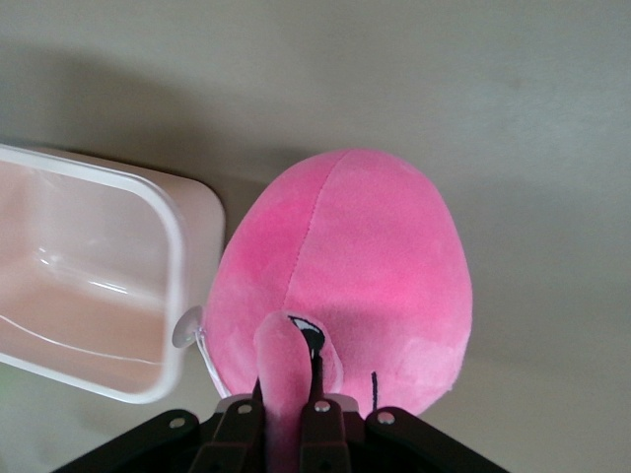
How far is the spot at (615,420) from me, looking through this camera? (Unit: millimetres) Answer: roughly 430 millimetres
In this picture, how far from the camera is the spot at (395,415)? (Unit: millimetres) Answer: roughly 109 millimetres
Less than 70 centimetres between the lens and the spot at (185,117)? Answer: yes
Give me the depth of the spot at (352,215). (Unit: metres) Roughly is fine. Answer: roughly 0.20 metres
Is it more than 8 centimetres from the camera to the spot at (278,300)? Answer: yes
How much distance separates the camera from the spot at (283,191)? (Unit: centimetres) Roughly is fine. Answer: roughly 21 centimetres
